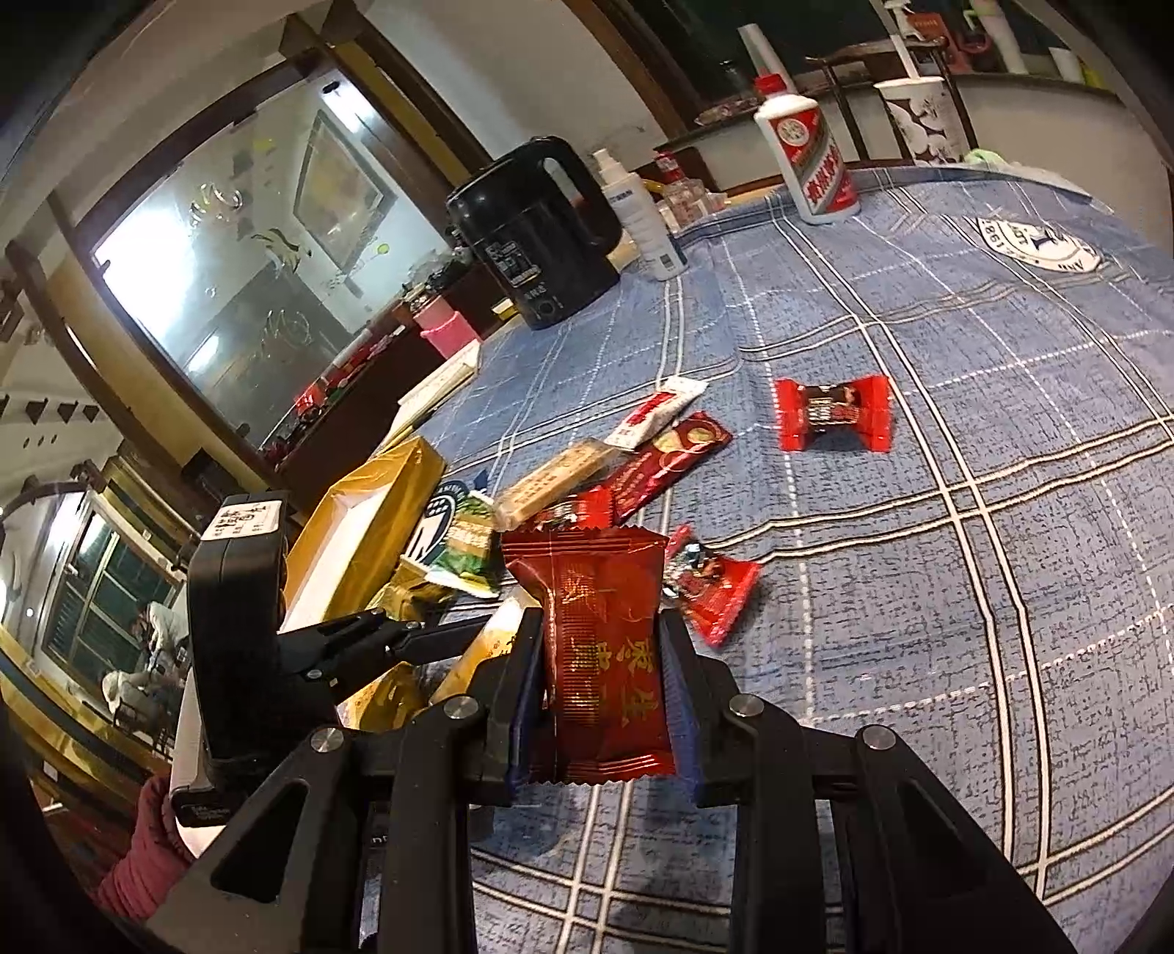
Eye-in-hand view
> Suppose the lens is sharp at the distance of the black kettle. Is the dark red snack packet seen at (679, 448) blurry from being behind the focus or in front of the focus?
in front of the focus
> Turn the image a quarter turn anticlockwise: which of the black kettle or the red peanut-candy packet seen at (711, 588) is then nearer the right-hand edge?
the red peanut-candy packet
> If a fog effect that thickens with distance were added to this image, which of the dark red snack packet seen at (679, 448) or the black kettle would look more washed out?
the black kettle
